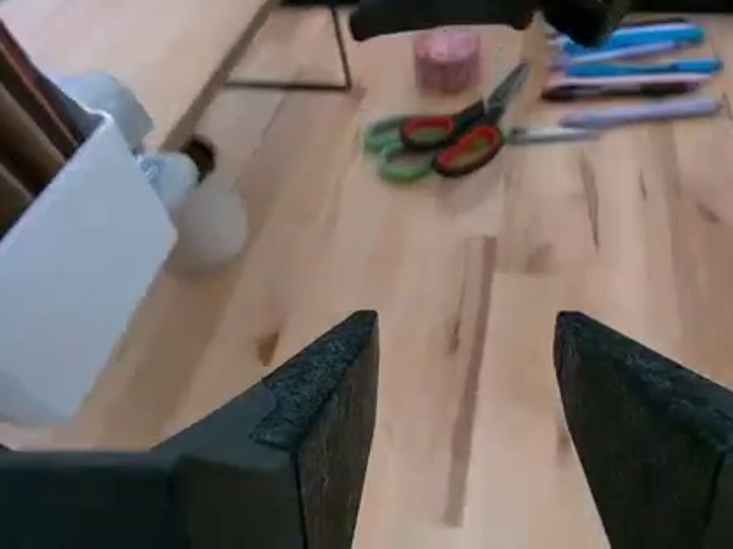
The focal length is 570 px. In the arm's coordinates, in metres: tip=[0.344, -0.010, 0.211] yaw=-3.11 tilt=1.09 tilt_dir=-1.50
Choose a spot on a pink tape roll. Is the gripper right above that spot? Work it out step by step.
Pink tape roll: pixel (448, 53)
Where the gripper would land: below the image
Error right in the image ≈ 0.002 m
Error up in the image ≈ 0.404 m
Image right, in the arm's axes = (cos(yaw), sin(yaw)) = (cos(-3.11), sin(-3.11)) = (-1.000, -0.032)
Image up, in the arm's axes = (-sin(yaw), cos(yaw)) = (0.032, -1.000)
Move = error right × image right + error up × image up = 0.002 × (-1.000, -0.032) + 0.404 × (0.032, -1.000) = (0.011, -0.404) m
New position = tip + move = (0.344, -0.010) + (0.011, -0.404) = (0.355, -0.414) m
Distance to move = √(0.011² + (-0.404)²) = 0.404 m
Lined up (within 0.02 m)? 0.404 ≥ 0.02, so no
